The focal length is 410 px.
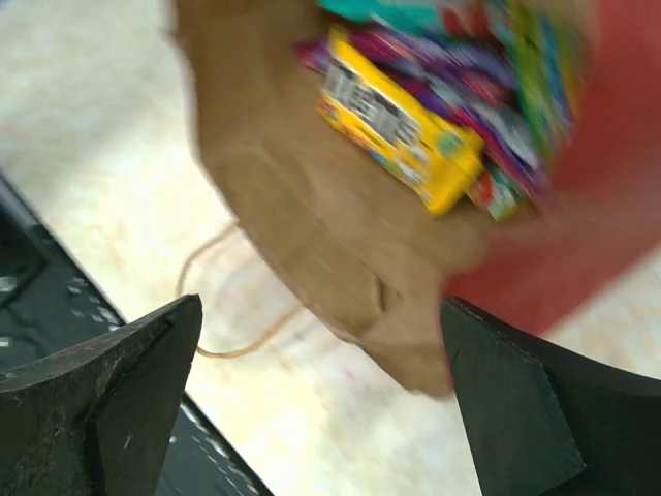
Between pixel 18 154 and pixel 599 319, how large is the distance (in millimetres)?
536

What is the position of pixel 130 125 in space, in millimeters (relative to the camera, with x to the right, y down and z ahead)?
(-194, -123, 391)

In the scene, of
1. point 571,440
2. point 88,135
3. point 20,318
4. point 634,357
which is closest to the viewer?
point 571,440

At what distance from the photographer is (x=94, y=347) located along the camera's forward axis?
0.311ft

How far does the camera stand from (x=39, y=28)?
1.541 ft

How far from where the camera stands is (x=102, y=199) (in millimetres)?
368

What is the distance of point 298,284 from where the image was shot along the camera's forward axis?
0.943ft

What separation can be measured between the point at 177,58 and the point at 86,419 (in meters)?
0.415

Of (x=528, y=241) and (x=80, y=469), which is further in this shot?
(x=528, y=241)

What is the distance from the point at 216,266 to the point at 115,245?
0.101 metres

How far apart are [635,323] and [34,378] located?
0.304 meters

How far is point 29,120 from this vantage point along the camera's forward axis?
42.3cm

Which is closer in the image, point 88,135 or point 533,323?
point 533,323

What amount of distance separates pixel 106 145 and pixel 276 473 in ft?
1.090

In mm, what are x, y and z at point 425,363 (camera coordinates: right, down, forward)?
(60, 70, 255)

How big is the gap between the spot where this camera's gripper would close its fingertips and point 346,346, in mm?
142

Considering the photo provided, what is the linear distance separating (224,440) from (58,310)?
184 mm

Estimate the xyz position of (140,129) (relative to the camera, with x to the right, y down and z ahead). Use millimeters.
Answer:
(-182, -117, 386)

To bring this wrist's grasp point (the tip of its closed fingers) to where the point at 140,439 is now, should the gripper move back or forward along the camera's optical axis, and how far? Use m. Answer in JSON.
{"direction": "back", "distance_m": 0.047}

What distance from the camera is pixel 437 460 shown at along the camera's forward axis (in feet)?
0.818

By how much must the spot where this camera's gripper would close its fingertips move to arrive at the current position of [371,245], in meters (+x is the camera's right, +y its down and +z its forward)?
(0.032, -0.024, 0.133)

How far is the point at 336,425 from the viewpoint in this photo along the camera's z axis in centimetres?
26.8

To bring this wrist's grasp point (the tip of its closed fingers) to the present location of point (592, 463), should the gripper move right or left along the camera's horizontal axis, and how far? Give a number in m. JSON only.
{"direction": "right", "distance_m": 0.047}

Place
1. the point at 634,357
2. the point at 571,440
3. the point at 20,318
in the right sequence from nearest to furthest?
1. the point at 571,440
2. the point at 634,357
3. the point at 20,318

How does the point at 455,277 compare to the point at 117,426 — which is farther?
the point at 455,277

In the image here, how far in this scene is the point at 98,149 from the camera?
0.390 metres

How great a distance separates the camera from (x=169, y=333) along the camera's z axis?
121 millimetres
